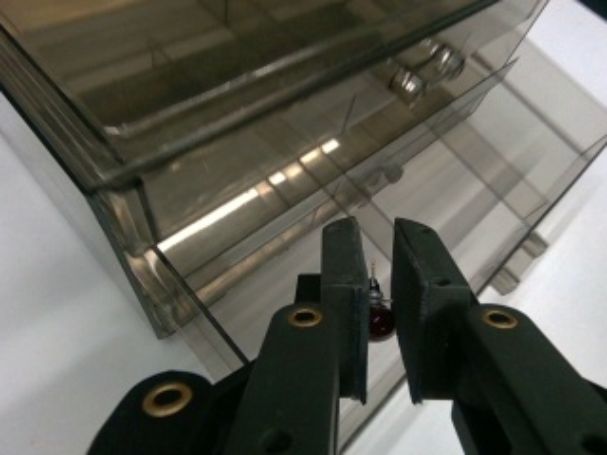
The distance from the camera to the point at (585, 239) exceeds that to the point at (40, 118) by 5.9 inches.
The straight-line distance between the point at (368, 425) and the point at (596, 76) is 13.5 inches.
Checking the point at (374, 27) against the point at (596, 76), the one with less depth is the point at (374, 27).
